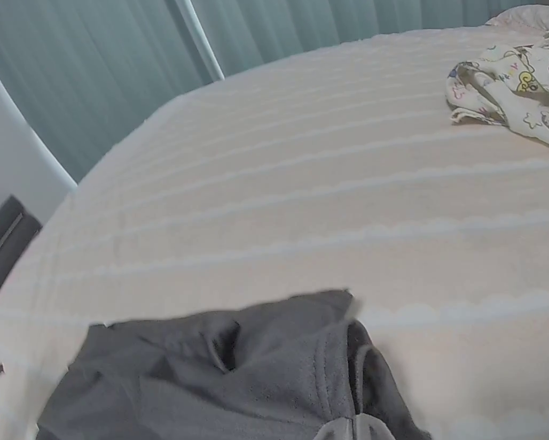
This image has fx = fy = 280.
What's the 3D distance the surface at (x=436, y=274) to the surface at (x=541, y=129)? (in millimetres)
~231 millimetres.
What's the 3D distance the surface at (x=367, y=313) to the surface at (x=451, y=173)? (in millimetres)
~171 millimetres.
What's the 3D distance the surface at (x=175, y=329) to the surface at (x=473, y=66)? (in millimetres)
~444 millimetres.
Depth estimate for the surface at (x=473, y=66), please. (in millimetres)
~286 millimetres.
